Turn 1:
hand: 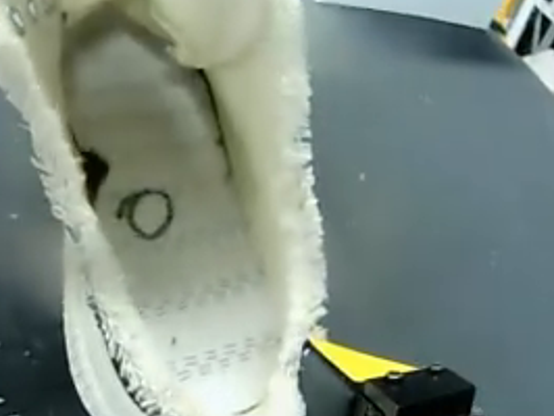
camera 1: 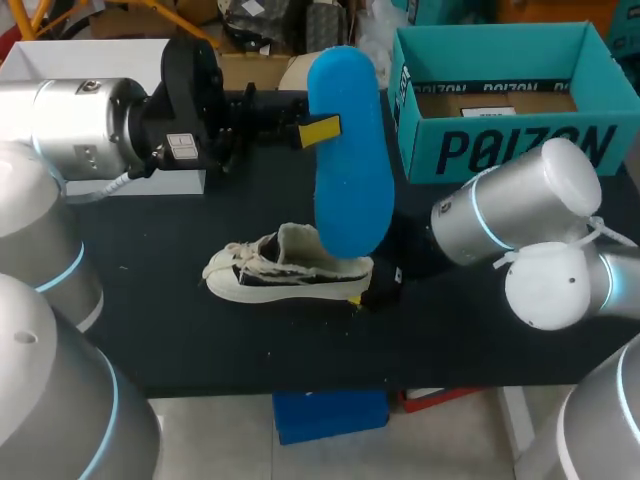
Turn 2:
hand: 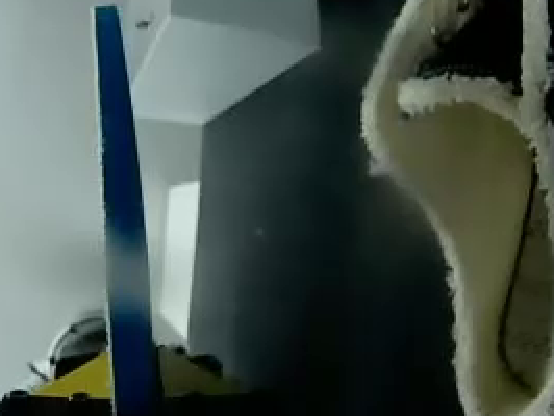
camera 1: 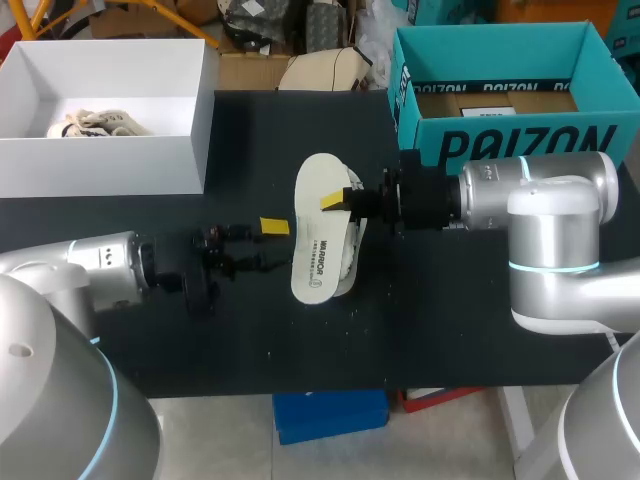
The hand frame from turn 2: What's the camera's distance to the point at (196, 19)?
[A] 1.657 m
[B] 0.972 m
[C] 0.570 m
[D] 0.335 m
[D]
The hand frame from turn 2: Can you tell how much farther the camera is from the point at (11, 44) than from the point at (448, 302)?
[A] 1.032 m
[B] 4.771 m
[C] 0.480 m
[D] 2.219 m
[A]
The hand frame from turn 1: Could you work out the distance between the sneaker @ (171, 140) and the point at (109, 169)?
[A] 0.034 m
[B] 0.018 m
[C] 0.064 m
[A]
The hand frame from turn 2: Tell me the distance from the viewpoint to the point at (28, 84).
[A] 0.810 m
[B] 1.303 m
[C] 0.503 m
[B]
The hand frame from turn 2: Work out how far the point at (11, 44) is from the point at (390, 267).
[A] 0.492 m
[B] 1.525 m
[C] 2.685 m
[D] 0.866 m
[B]
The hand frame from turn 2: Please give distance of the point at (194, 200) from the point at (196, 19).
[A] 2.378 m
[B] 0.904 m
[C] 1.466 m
[B]
